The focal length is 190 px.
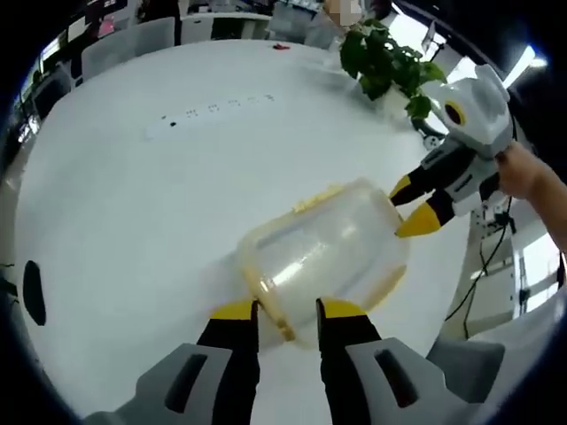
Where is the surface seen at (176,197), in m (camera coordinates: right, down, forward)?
(-0.137, -0.020, 0.202)

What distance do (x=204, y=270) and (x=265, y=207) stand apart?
0.106m

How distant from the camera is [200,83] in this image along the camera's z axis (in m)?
0.318

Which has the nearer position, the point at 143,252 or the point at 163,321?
the point at 163,321

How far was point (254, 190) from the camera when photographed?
0.239 metres

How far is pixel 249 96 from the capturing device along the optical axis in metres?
0.331

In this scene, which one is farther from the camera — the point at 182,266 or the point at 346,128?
the point at 346,128

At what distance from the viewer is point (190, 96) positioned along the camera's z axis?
0.950ft

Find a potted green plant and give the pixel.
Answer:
(386, 57)

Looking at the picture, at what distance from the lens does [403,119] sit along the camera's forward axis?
0.579 meters

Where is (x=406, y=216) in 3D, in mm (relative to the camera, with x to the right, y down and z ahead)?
(229, 6, 313)

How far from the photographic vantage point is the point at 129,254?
154mm

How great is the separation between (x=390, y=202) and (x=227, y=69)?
0.499m

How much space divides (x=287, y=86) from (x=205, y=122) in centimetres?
25.2

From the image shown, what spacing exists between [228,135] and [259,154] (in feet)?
0.201

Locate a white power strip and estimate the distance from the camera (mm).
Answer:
[213, 112], 283 mm

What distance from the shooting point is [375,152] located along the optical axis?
14.66 inches

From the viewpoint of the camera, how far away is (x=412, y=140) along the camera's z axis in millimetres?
509

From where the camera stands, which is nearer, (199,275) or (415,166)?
(199,275)

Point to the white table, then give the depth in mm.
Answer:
(134, 230), 166 mm
